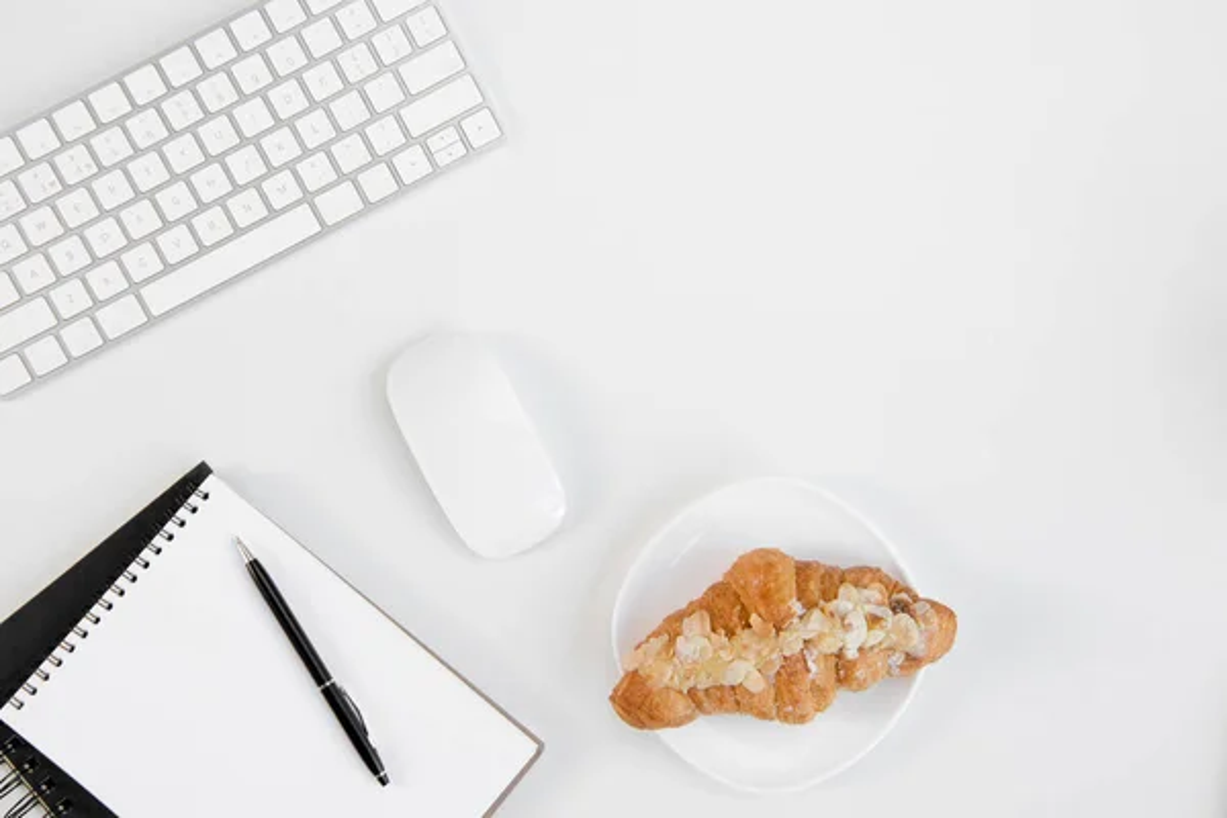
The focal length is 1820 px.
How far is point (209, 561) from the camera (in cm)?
88.8
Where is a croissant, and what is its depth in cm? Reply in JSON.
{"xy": [778, 643], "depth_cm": 83.9}
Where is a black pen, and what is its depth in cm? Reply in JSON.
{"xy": [315, 667], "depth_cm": 88.1}
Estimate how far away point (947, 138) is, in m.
0.899
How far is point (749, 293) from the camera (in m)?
0.900
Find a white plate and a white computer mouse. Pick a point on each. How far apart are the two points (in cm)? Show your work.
White plate: at (700, 569), depth ≈ 88.9 cm
White computer mouse: at (475, 444), depth ≈ 86.7 cm
Gap in the image plane ≈ 12.5 cm
Depth gap = 88.9 - 86.7 = 2.2 cm
Distance = √(gap in the image plane² + depth gap²) = √(12.5² + 2.2²) = 12.7 cm
